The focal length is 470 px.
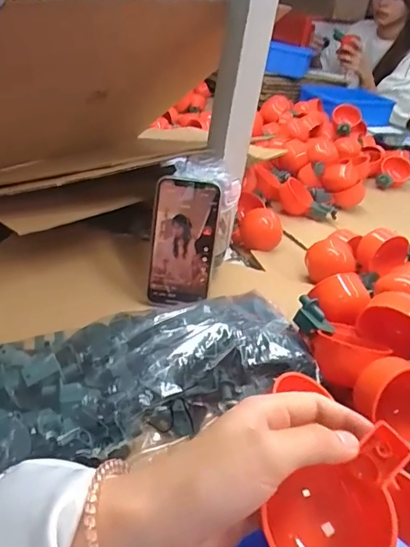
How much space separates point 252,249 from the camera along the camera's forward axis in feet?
2.31

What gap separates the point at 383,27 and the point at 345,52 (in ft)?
0.79

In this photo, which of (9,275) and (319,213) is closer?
(9,275)

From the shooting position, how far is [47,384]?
1.243 feet

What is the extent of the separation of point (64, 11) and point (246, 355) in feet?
1.06

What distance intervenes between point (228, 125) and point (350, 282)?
9.28 inches

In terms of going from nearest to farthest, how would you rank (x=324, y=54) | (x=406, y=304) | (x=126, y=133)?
(x=406, y=304)
(x=126, y=133)
(x=324, y=54)

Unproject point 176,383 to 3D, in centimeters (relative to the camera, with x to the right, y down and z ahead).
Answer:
(-2.3, 8.7, 38.2)

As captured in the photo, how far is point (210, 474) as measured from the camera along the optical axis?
0.22 meters

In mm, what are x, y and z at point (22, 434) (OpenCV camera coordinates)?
(-127, 111, 332)

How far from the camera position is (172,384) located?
0.38 m

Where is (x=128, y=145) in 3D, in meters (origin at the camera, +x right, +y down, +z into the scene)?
(-0.137, -0.227, 0.821)

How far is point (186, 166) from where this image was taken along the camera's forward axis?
21.90 inches

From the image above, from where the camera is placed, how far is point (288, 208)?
2.723 feet

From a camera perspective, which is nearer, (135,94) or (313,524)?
(313,524)

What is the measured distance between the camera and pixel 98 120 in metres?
0.69

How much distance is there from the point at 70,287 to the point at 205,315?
249mm

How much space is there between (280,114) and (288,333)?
0.80 metres

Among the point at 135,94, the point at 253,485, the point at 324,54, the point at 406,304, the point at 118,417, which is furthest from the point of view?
the point at 324,54

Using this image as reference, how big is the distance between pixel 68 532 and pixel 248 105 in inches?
19.15

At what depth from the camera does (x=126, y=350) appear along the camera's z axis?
15.47 inches

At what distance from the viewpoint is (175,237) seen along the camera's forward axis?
0.53 meters

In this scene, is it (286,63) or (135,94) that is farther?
(286,63)
